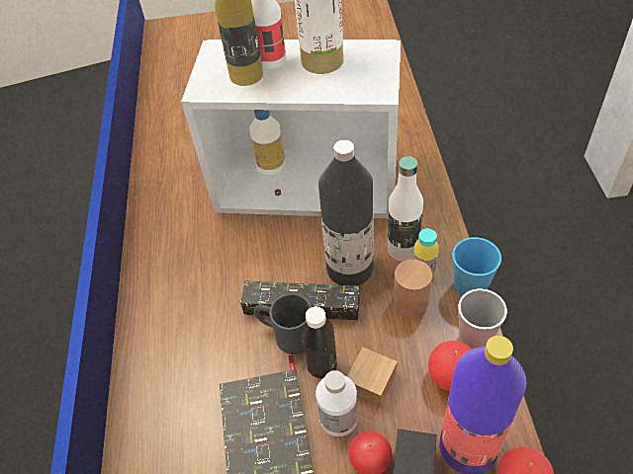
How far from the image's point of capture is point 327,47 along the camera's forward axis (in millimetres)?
1075

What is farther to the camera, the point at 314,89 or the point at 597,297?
the point at 597,297

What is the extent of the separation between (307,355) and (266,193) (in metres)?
0.418

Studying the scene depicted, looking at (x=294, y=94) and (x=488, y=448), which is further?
(x=294, y=94)

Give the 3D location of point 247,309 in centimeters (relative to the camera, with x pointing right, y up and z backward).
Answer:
(-12.3, -13.0, -114.2)

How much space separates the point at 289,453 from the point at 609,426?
1224mm

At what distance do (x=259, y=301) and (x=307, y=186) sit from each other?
0.308 m

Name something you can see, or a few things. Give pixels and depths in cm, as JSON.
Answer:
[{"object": "cup", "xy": [475, 262], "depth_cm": 115.1}, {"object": "bottle", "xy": [318, 343], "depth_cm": 97.9}, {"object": "box", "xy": [317, 295], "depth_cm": 112.6}]

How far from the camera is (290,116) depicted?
1.326 m

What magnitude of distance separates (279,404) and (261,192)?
475 millimetres

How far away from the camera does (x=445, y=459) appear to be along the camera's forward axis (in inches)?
37.95

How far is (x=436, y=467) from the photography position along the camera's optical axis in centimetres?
96.4

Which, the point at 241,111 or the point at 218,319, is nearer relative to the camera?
the point at 218,319

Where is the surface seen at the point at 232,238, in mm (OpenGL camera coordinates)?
(-166, -3, -1272)

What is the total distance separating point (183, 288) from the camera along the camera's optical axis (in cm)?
120.3

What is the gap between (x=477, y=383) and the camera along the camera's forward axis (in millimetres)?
768

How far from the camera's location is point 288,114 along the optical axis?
1.322 metres

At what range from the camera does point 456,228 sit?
1.248 meters
